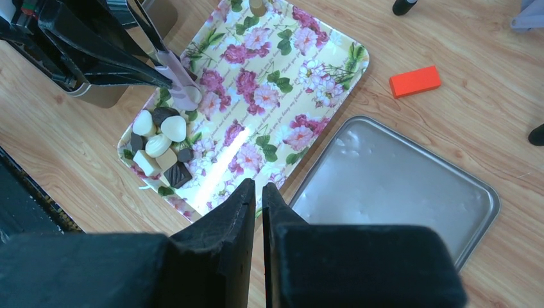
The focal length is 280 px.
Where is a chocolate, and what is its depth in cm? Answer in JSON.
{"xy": [178, 176], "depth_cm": 34.5}
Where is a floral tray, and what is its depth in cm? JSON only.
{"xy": [278, 67], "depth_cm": 35.5}
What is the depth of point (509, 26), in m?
0.315
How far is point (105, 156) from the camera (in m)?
0.390
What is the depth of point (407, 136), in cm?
32.0
